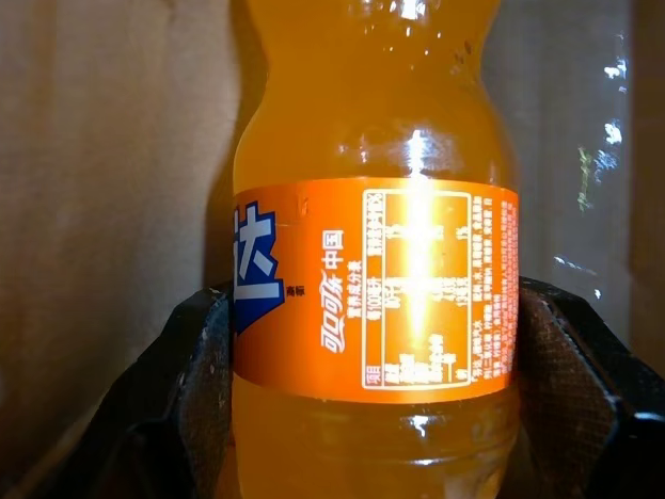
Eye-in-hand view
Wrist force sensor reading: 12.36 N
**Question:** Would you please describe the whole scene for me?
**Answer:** A bottle of orange drink is in the centre, with an orange label carrying white Chinese text and part of a blue and white logo. Dark gripper fingers are on either side of it. The background is brownish on the left and a shiny grey on the right.

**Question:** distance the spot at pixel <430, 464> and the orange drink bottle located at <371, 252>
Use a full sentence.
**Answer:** The estimated distance from the orange drink bottle located at <371, 252> to the spot at pixel <430, 464> is 37 mm.

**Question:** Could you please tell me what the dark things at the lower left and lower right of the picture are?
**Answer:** Black gripper fingers

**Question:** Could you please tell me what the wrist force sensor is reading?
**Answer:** 12.36 N

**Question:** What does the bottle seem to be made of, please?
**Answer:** It seems to be made of clear plastic.

